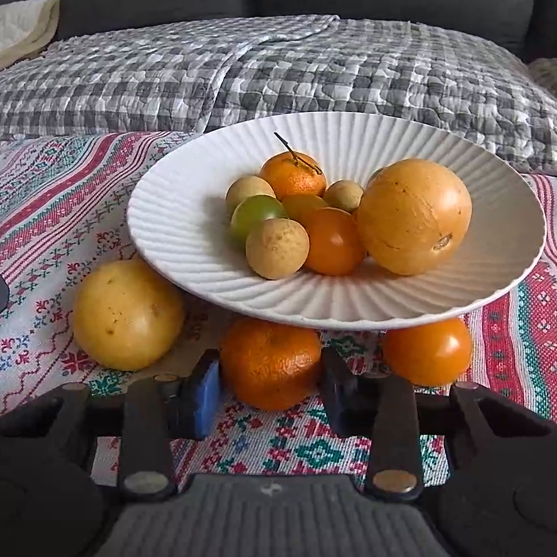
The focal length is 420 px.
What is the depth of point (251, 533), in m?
0.047
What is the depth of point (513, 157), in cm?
26.0
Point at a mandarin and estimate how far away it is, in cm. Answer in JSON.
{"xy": [270, 363], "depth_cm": 12.9}
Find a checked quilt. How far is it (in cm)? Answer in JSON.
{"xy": [244, 63], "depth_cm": 36.8}
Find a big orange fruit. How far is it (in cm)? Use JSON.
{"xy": [414, 216], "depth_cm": 15.7}
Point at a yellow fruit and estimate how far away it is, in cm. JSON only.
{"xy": [126, 315], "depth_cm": 15.4}
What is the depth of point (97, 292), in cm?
15.7
